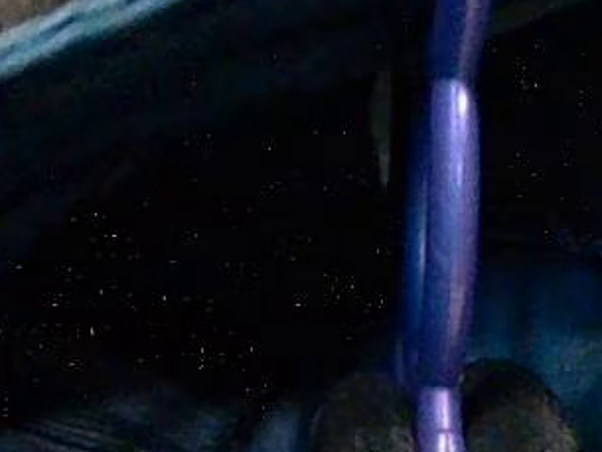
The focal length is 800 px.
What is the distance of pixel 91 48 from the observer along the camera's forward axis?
0.08m

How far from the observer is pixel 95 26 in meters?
0.08

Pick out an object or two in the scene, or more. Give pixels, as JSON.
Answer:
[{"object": "purple hanger", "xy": [439, 227]}]

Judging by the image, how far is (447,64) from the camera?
0.268 feet

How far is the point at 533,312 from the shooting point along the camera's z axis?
0.13 meters

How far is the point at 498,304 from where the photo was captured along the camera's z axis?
134mm

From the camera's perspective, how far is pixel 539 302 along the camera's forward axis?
0.13m

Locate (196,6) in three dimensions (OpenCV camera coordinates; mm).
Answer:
(-10, -21, 81)

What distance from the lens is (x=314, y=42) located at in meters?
0.09

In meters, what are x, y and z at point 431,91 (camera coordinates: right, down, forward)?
(0.013, -0.013, 0.082)

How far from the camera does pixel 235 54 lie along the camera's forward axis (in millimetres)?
88
